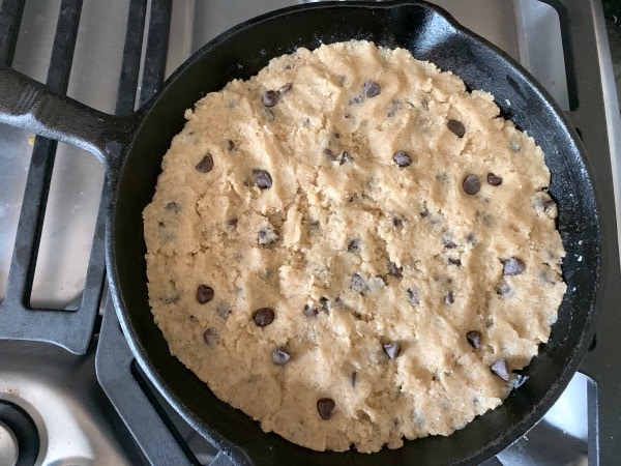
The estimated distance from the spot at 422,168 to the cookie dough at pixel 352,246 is 57 millimetres.
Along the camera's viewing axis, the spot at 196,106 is 464 millimetres out.
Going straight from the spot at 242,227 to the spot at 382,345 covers 93 millimetres.
